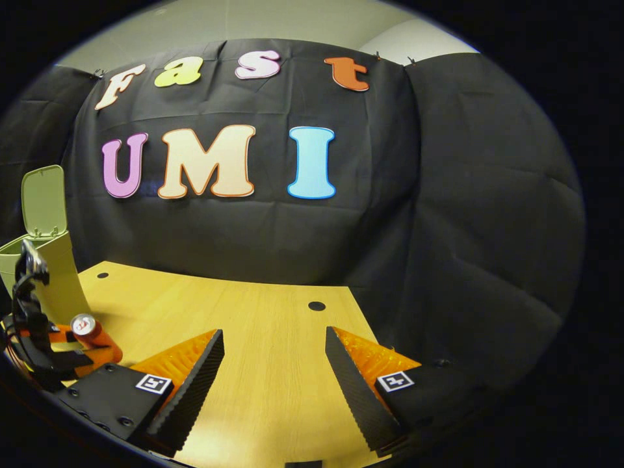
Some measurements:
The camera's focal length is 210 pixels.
The distance from the surface at (309, 321) to the surface at (344, 153) is 629 millimeters.
As far as I can tell, the surface at (290, 210) is 723 millimeters from the camera.
The distance between the camera and the surface at (279, 239) comes out to 737 millimeters.
The camera is separated from the surface at (344, 153) by 710 millimeters.
From the viewpoint of this photo, the surface at (286, 159) is 689 millimeters away.
In camera coordinates, the surface at (309, 321) has a depth of 543 millimeters.
